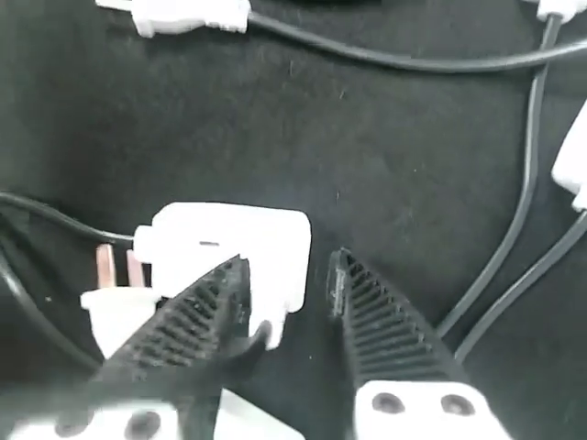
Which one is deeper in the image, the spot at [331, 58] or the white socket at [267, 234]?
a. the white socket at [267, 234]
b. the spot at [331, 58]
b. the spot at [331, 58]

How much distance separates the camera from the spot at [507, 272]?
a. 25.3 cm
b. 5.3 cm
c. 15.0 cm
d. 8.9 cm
c. 15.0 cm

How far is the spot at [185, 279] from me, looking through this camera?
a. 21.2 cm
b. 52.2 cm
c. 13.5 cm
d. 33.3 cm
c. 13.5 cm

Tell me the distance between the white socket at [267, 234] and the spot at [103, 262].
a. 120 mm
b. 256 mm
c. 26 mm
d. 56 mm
d. 56 mm

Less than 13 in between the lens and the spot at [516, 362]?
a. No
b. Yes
b. Yes

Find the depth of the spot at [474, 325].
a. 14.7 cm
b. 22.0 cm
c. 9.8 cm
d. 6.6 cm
a. 14.7 cm

